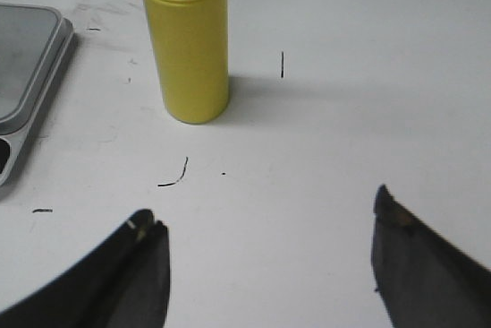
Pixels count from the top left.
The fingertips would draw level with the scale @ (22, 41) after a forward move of 0.31 meters.
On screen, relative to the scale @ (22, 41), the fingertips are lower.
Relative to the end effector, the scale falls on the left.
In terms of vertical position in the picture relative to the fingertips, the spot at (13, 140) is further up.
